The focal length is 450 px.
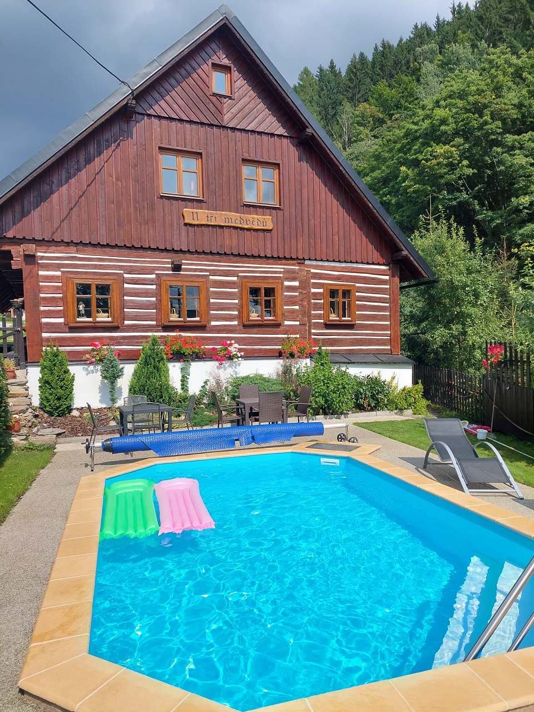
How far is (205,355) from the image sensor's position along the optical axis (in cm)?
1402

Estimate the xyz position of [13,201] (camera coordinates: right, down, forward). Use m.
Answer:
(-6.72, -4.10, 11.98)

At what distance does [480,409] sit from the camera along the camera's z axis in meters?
11.7

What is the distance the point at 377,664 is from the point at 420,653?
15.9 inches

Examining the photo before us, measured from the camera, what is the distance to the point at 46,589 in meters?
4.01

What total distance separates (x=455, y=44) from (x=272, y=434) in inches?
1646

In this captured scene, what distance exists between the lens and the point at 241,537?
587 centimetres

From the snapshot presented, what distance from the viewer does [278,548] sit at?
5.57m

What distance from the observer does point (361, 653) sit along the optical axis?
3803 mm

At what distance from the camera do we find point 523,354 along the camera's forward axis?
9.96 metres

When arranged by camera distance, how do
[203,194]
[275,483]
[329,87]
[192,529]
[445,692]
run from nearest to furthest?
[445,692] < [192,529] < [275,483] < [203,194] < [329,87]

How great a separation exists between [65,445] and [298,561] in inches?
278

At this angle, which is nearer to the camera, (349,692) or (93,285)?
(349,692)

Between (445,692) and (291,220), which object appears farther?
(291,220)

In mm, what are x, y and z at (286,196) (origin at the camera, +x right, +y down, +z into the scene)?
(649, -5253, 14875)

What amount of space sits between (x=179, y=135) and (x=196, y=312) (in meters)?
5.35

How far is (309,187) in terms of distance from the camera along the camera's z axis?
1518 cm

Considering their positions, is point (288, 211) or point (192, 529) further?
point (288, 211)

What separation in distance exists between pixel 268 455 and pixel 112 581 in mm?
4722

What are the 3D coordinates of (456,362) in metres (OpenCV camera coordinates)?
(7.31, 0.25, 17.47)

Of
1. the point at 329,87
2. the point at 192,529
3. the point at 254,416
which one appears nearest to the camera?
the point at 192,529

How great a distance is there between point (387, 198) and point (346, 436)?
27184 mm

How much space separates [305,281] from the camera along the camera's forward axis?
15156mm
